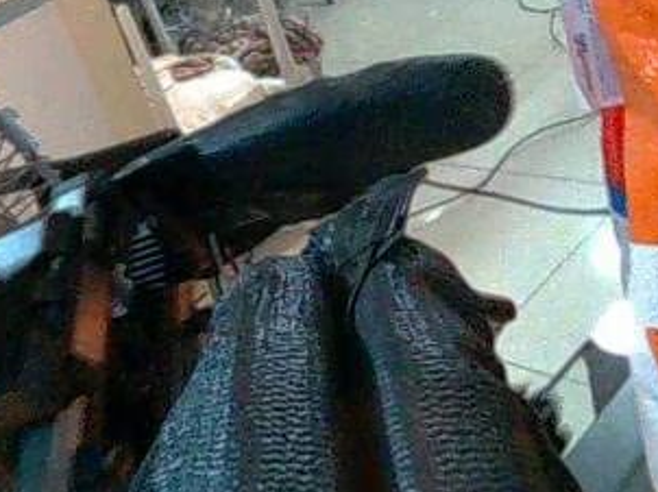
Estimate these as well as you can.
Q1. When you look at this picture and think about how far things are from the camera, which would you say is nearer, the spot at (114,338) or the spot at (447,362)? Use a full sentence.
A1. When the spot at (114,338) and the spot at (447,362) are compared by distance to the camera, the closer is the spot at (447,362).

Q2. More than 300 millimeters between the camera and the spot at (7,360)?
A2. no

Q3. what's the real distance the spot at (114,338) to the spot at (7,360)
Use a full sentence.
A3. The vector from the spot at (114,338) to the spot at (7,360) has a length of 30 millimeters.

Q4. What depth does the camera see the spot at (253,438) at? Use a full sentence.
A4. From where the picture was taken, the spot at (253,438) is about 65 millimeters away.

